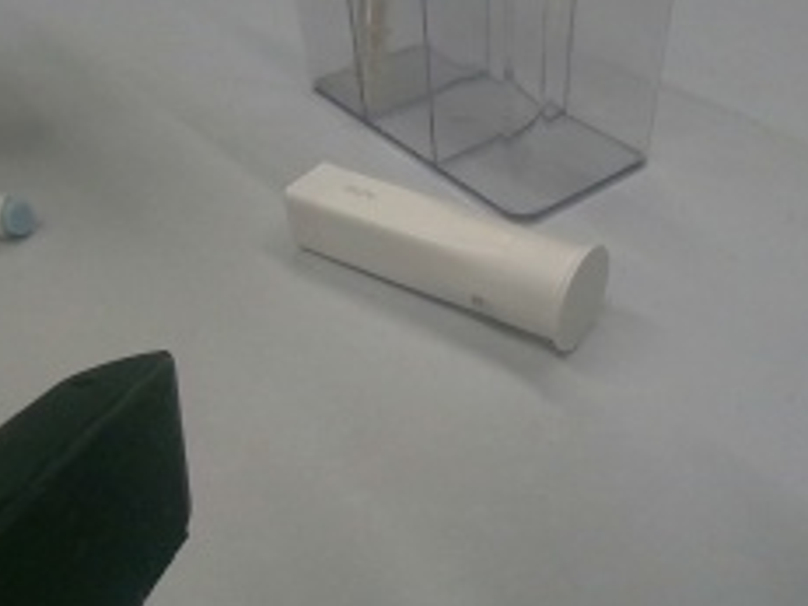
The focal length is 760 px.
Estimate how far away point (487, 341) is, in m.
0.19
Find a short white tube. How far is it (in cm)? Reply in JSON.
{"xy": [498, 271], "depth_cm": 18.0}
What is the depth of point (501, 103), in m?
0.20
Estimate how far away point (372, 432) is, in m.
0.17
